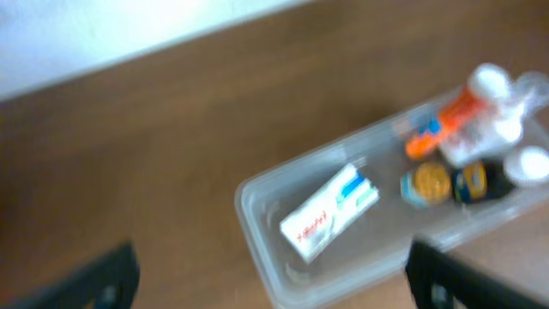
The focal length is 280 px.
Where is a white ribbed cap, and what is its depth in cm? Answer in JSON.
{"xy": [527, 161], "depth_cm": 27.4}
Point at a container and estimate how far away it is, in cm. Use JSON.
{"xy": [363, 257], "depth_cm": 34.6}
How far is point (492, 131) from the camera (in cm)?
28.6
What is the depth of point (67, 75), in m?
0.460
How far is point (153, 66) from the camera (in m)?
0.450
